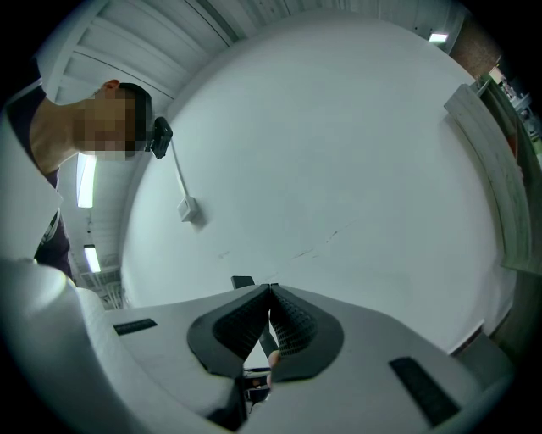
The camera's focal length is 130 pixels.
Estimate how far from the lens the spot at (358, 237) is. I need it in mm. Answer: 308 millimetres
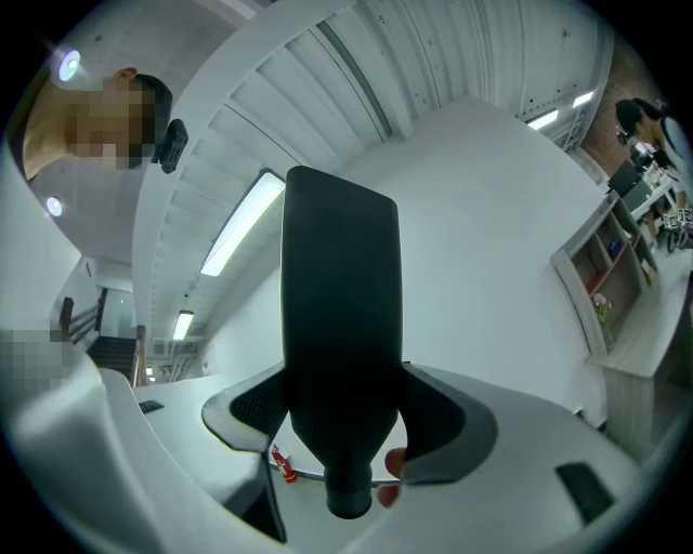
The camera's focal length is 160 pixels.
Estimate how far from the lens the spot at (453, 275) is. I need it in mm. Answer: 861 millimetres
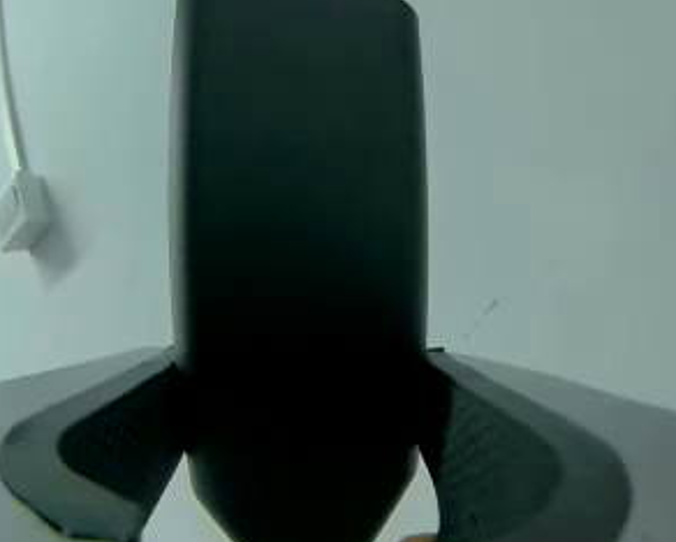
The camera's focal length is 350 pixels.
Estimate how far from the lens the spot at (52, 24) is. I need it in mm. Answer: 381 millimetres
